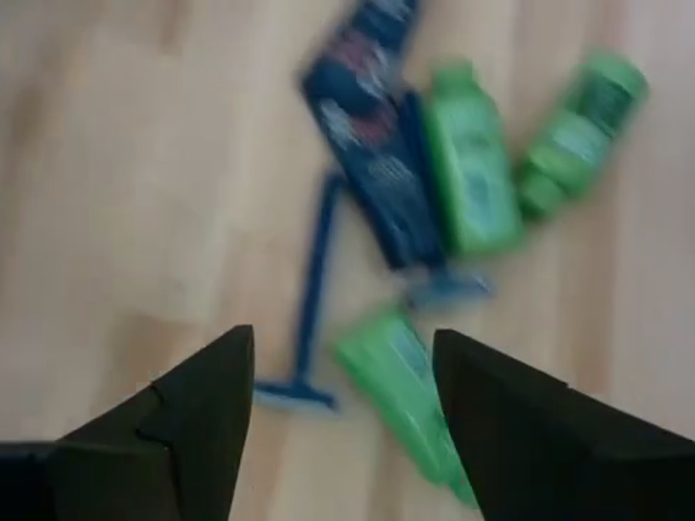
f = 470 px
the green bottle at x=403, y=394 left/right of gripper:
right
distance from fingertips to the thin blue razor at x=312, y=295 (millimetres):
119
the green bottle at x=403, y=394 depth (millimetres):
203
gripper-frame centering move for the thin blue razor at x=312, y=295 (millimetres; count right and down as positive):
(-6, 36)
